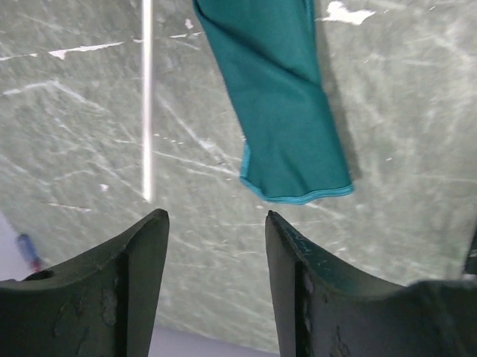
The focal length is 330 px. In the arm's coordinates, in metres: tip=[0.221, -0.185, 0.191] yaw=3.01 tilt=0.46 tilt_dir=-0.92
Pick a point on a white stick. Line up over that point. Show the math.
White stick: at (146, 19)
Going straight down, the gripper lands at: (284, 107)
Gap right in the picture ≈ -0.140 m
Gap up in the picture ≈ 0.057 m
Picture right, in the arm's axes = (cos(yaw), sin(yaw)) = (cos(3.01), sin(3.01)) = (-0.991, 0.131)
Picture up, in the arm's axes = (-sin(yaw), cos(yaw)) = (-0.131, -0.991)
Move = gap right × picture right + gap up × picture up = -0.140 × (-0.991, 0.131) + 0.057 × (-0.131, -0.991) = (0.131, -0.075) m
Target = tip + move = (0.221, -0.185) + (0.131, -0.075) = (0.352, -0.260) m
Length of the move = √(0.131² + (-0.075)²) = 0.151 m
Lined up already (within 0.02 m)? 0.151 ≥ 0.02, so no
